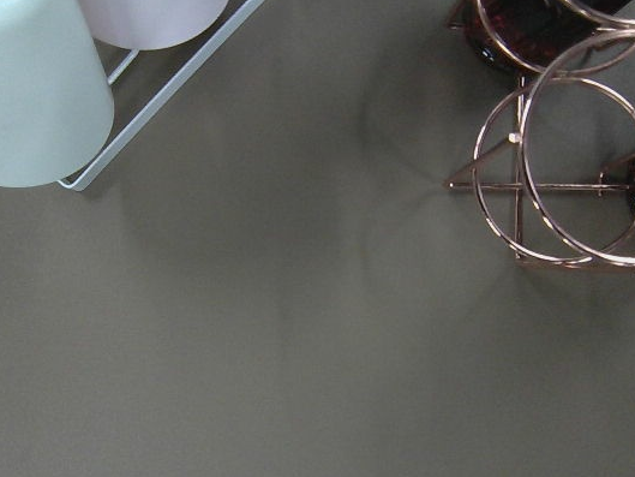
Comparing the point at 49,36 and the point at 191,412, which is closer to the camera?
the point at 49,36

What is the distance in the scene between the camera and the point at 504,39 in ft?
1.022

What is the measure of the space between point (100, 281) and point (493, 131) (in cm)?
24.6

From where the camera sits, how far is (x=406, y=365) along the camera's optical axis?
0.325m

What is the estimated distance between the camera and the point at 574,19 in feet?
0.941

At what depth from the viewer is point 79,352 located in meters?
0.320

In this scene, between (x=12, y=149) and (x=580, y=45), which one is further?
(x=580, y=45)

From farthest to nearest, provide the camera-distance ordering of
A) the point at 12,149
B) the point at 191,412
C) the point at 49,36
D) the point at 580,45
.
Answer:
1. the point at 191,412
2. the point at 580,45
3. the point at 12,149
4. the point at 49,36

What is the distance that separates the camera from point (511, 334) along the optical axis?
1.071 feet

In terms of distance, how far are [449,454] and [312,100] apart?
8.74 inches

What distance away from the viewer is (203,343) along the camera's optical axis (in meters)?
0.322

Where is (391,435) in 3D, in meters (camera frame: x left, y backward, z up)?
(-0.043, -0.323, -0.115)

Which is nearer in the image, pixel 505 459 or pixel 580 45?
pixel 580 45

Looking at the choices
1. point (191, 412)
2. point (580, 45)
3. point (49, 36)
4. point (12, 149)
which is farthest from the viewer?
point (191, 412)

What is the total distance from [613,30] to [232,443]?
30.6 cm

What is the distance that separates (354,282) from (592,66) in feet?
0.615

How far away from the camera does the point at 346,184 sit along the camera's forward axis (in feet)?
1.076

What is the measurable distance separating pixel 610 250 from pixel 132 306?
0.911ft

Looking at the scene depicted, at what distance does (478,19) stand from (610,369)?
0.214 meters

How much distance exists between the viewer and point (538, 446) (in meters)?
0.325

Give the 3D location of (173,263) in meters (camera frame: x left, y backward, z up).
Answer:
(0.084, -0.323, -0.015)

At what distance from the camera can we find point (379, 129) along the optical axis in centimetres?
33.0

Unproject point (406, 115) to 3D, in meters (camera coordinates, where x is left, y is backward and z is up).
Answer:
(-0.052, -0.331, 0.071)
